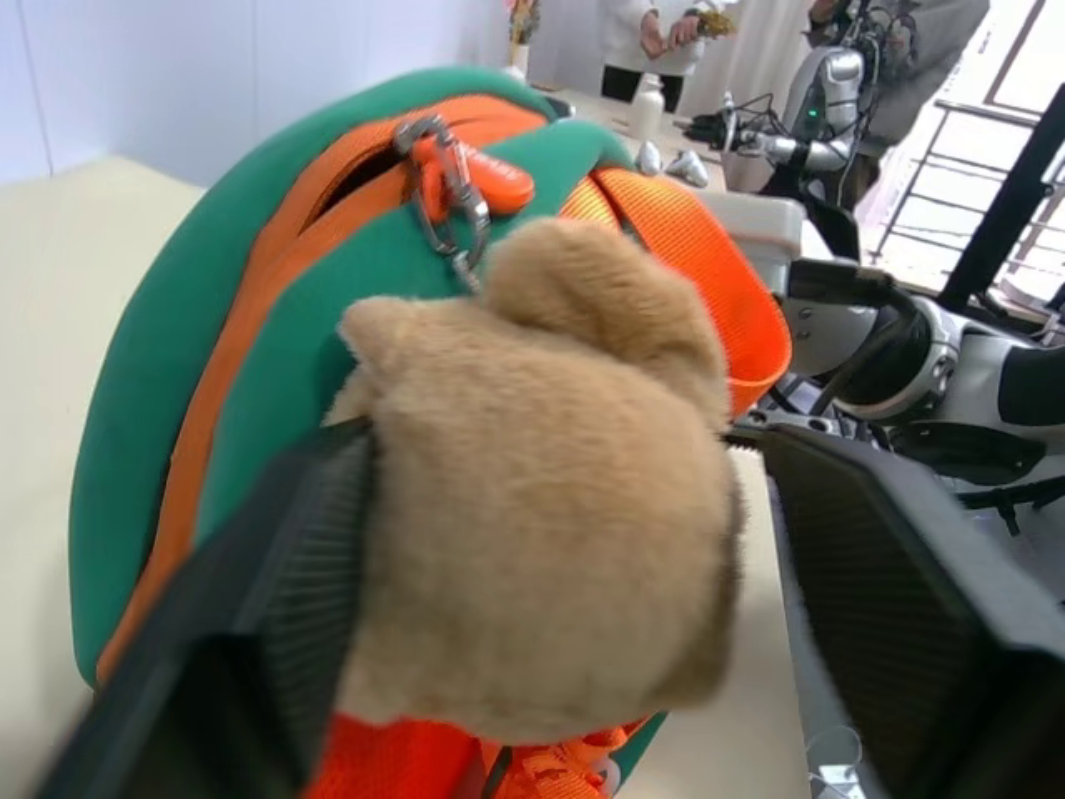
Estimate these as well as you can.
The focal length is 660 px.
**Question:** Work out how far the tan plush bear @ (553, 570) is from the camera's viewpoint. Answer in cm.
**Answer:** That's 8.2 cm.

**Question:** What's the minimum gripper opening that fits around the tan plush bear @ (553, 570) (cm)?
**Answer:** Roughly 4.9 cm.

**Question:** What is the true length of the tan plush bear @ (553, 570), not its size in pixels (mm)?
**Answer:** 74 mm end to end.

